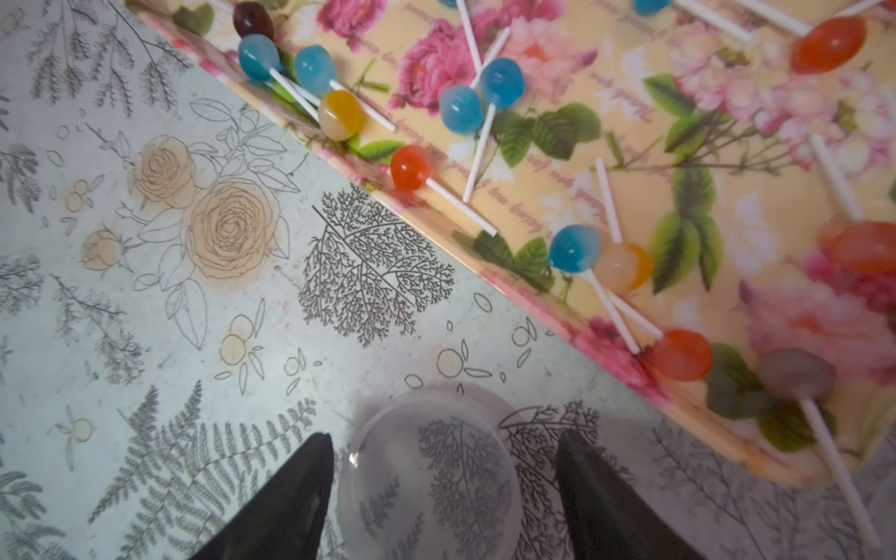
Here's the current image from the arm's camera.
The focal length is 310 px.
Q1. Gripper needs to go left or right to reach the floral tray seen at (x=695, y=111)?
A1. Confirmed: right.

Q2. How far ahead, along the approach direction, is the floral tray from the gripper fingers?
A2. Close to 5.5 centimetres.

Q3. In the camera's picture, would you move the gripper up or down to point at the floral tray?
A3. Go up to aim at the floral tray.

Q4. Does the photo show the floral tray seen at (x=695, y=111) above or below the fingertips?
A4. The floral tray seen at (x=695, y=111) appears above the fingertips in the photo.

